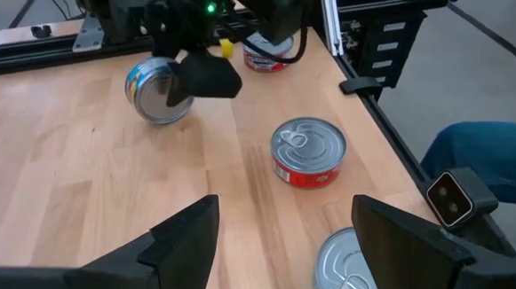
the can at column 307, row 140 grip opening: 8.1 cm
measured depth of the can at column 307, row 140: 33.3 cm
